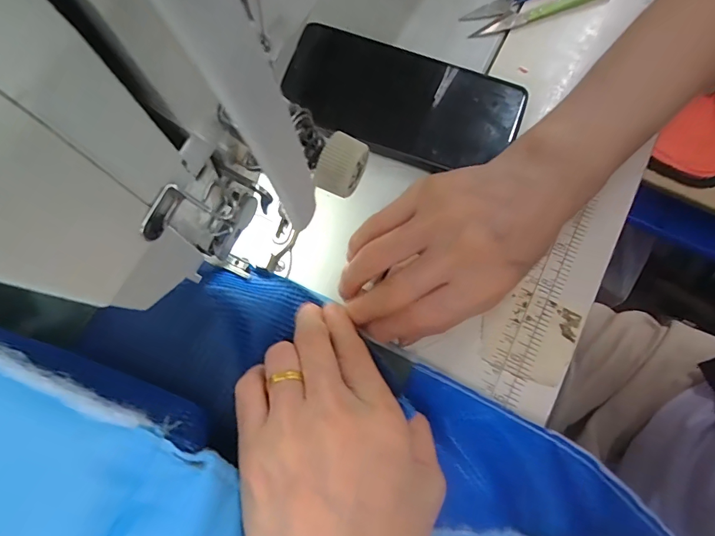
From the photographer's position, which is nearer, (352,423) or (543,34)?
(352,423)

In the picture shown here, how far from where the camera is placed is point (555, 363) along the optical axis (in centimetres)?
24.3

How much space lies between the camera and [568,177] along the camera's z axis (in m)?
0.224

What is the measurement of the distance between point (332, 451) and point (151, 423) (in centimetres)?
7.3

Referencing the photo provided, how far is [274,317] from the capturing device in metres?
0.245

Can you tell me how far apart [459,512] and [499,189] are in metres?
0.172

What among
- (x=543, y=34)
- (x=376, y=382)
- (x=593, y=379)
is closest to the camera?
(x=376, y=382)

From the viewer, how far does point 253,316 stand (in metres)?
0.242

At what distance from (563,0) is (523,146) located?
0.164 m

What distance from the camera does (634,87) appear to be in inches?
8.72

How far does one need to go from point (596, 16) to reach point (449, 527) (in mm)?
366

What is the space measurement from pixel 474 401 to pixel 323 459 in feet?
0.328

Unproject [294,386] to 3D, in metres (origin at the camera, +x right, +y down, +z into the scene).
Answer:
(-0.029, 0.055, 0.189)

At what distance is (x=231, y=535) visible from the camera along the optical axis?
0.168 meters

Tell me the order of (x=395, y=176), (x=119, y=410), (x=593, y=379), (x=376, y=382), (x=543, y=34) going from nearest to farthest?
(x=119, y=410), (x=376, y=382), (x=395, y=176), (x=543, y=34), (x=593, y=379)

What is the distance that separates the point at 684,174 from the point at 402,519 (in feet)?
1.860

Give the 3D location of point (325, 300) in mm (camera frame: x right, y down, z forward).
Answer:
(-20, 21, 253)

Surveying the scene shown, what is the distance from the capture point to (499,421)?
22.2cm

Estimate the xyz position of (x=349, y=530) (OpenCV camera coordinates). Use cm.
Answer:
(-0.3, 10.3, 15.7)

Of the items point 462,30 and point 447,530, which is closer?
point 447,530

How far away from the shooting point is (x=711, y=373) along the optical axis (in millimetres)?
369

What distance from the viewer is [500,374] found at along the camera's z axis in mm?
242

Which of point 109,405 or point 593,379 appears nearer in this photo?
point 109,405
